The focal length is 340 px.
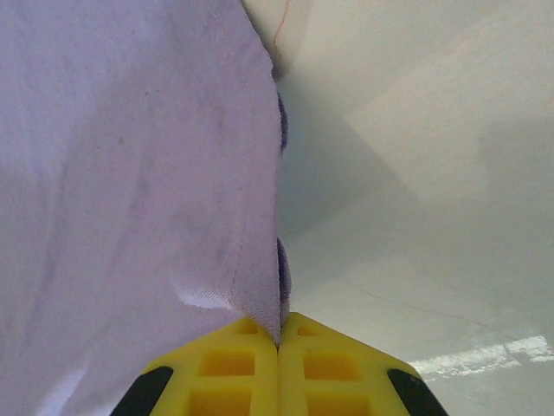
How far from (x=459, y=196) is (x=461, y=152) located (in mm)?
16

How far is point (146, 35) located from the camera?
20.4 cm

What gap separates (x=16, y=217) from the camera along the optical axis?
13.53 inches

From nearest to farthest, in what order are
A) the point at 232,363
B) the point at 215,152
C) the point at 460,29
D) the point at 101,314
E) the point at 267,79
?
the point at 232,363, the point at 460,29, the point at 267,79, the point at 215,152, the point at 101,314

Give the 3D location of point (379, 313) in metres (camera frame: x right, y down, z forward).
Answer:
(0.045, 0.046, 0.147)

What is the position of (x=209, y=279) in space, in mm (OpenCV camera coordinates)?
(-38, 41, 195)

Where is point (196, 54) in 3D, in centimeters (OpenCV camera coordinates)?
(-4.3, -8.3, 18.4)

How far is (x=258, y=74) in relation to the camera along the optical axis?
0.16 m

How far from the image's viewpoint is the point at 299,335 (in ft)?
0.25

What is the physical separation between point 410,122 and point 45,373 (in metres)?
0.38

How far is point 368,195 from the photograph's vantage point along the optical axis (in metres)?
0.14

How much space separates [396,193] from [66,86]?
265 millimetres

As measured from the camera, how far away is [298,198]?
162mm

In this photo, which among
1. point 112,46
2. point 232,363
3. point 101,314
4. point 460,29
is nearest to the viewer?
point 232,363

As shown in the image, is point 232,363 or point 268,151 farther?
point 268,151

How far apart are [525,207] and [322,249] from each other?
3.12 inches

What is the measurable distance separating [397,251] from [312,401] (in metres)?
0.09

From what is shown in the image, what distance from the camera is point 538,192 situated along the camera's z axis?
11.1cm

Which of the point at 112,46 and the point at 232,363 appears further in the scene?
the point at 112,46

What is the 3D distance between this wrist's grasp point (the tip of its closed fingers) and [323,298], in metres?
0.07

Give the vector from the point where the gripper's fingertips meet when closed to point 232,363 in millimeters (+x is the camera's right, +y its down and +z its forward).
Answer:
(-11, 0, -21)

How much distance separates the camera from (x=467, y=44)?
0.382ft

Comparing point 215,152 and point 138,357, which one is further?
point 138,357

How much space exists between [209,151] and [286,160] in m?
0.05

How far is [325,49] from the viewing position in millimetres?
145

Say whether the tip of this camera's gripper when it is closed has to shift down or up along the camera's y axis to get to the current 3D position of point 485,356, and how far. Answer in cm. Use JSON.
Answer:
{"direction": "down", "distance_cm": 2.2}

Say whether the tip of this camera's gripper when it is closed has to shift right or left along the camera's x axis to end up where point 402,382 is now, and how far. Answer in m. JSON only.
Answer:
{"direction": "right", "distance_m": 0.021}
